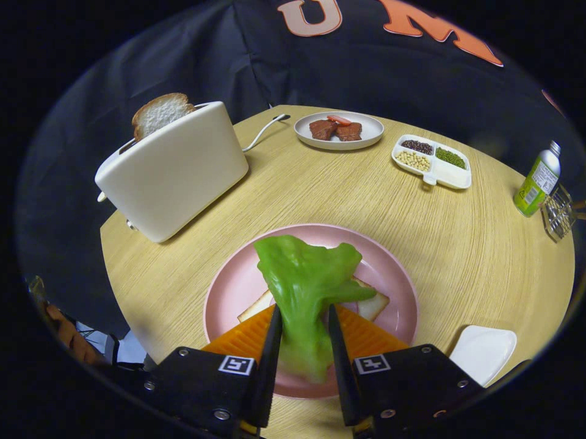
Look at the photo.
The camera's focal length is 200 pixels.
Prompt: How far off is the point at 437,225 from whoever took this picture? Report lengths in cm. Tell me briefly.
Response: The depth is 22.0 cm.

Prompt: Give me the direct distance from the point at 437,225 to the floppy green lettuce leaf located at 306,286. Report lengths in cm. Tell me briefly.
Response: Best guess: 21.1 cm.

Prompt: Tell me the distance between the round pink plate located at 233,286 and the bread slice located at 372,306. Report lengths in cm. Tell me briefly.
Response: My estimate is 13.5 cm.

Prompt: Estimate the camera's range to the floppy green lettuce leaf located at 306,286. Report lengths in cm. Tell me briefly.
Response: It's about 13.1 cm away.

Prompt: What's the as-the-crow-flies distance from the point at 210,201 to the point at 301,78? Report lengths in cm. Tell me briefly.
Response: Close to 83.0 cm.

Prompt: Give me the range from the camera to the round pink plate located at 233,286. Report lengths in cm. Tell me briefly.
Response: Roughly 18.7 cm from the viewpoint.

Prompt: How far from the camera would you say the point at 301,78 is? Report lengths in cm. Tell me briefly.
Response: Maybe 69.4 cm.

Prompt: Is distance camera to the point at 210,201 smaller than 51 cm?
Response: yes

